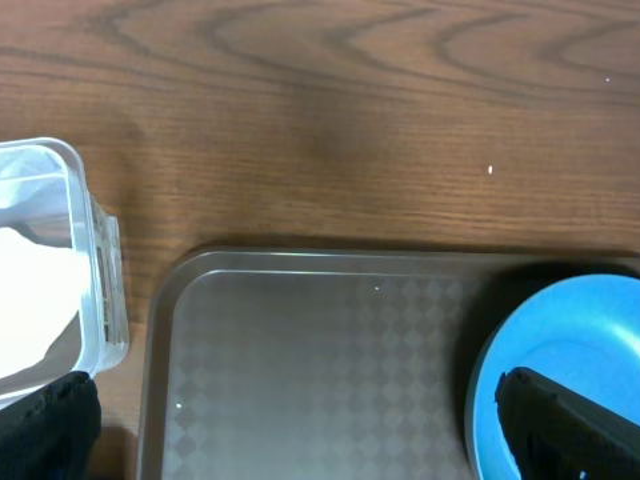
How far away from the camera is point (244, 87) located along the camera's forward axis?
355 mm

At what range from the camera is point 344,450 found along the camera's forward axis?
0.294 m

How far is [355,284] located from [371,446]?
11.1cm

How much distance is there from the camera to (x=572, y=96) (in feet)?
1.308

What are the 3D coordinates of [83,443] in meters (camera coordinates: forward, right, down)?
(0.090, -0.051, 0.044)

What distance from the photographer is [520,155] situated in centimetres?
37.5

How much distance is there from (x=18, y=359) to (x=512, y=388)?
0.973 feet

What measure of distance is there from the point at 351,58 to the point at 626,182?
25.9 cm

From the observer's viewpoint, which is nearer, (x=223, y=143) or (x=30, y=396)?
(x=30, y=396)

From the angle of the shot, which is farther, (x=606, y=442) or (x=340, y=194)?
(x=340, y=194)

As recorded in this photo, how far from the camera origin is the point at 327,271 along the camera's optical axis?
12.65 inches

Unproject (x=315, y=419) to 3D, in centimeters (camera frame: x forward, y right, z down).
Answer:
(29.6, -0.4, 12.3)

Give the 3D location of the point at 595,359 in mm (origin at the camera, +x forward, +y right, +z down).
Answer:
(332, 204, 89)

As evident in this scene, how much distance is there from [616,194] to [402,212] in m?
0.191

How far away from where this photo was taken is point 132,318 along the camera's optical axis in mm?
294

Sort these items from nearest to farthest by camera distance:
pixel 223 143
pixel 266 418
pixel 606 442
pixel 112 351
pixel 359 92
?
pixel 606 442, pixel 112 351, pixel 266 418, pixel 223 143, pixel 359 92

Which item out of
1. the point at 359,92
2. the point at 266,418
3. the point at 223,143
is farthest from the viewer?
the point at 359,92

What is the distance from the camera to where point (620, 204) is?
377 millimetres

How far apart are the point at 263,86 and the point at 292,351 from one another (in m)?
0.215

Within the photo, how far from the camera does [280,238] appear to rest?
1.071 ft

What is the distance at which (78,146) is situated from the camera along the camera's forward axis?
322mm

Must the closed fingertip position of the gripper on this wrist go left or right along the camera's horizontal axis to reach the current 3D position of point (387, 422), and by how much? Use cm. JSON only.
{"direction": "right", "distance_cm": 5.3}

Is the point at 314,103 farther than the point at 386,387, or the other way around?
the point at 314,103

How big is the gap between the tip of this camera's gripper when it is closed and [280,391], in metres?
0.215

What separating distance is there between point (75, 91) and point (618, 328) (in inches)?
17.80

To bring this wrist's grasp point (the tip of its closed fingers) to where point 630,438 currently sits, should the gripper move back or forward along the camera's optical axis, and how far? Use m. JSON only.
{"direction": "back", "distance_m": 0.028}

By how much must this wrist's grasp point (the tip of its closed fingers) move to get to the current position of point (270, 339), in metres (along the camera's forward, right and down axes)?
(0.209, -0.029, 0.036)
